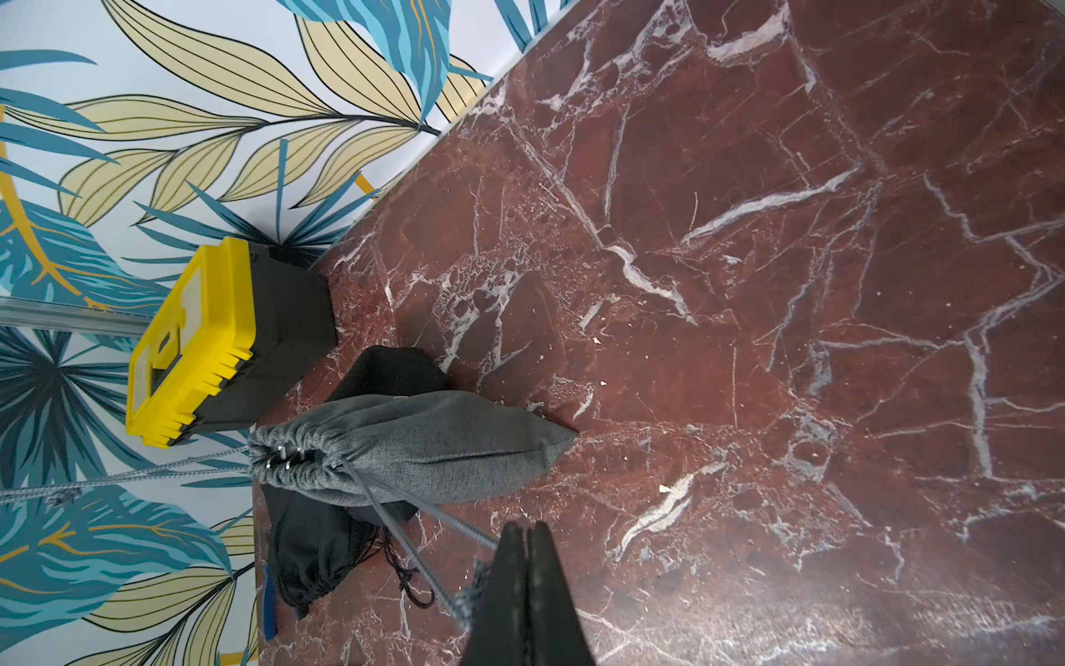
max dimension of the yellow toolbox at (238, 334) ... 353 mm.
